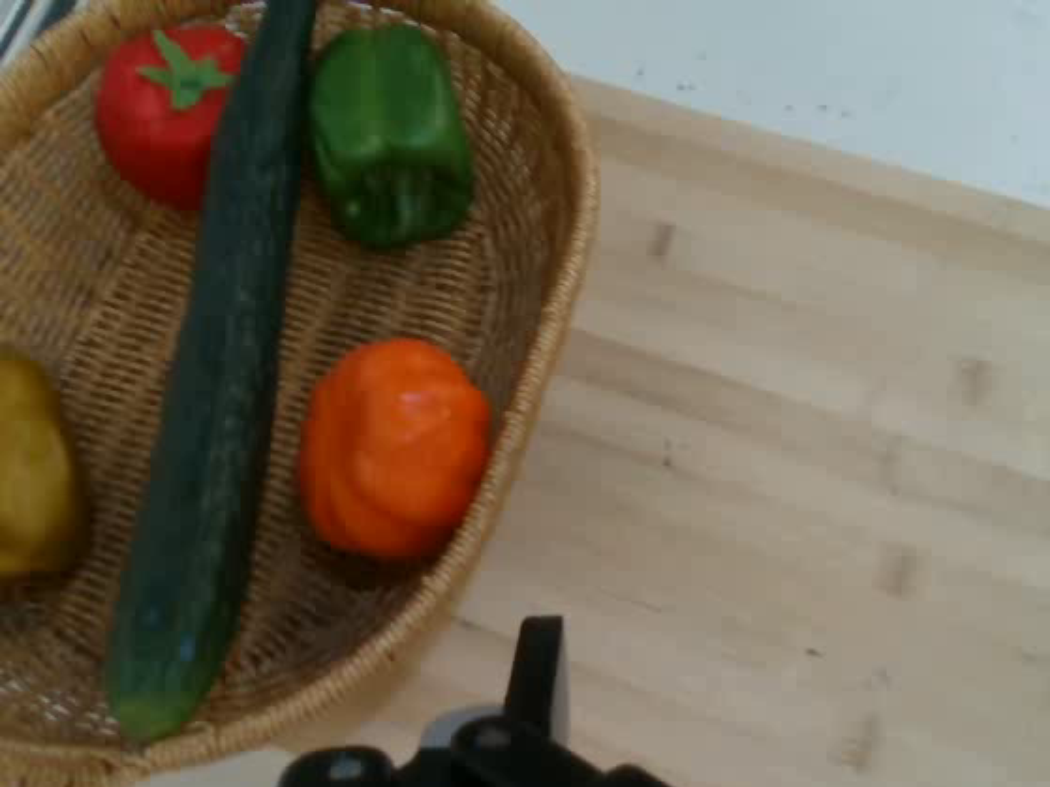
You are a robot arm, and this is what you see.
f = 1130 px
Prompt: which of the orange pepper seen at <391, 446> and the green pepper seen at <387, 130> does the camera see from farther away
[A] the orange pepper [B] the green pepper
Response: [B] the green pepper

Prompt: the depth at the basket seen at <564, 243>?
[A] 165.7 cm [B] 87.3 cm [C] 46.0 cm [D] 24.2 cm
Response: [C] 46.0 cm

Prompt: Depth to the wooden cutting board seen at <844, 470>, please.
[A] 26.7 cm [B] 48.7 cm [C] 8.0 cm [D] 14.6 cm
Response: [B] 48.7 cm

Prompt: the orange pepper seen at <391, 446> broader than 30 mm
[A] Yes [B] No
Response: [A] Yes

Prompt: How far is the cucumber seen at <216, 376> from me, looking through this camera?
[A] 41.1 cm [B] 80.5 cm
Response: [A] 41.1 cm

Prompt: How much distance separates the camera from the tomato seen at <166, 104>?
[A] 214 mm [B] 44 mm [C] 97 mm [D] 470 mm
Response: [D] 470 mm

